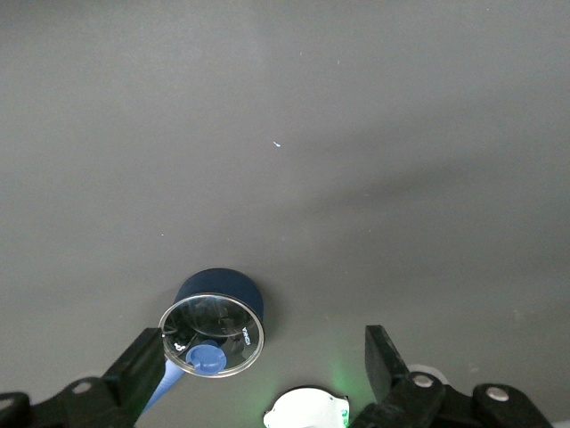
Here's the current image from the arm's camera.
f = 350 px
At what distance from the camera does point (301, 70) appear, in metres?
approximately 0.483 m

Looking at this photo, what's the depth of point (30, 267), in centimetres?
approximately 59.9 cm

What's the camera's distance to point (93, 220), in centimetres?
approximately 56.6 cm

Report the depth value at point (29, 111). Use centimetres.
approximately 49.7 cm

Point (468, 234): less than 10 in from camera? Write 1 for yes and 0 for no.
0

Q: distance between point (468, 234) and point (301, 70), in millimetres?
approximately 390 mm

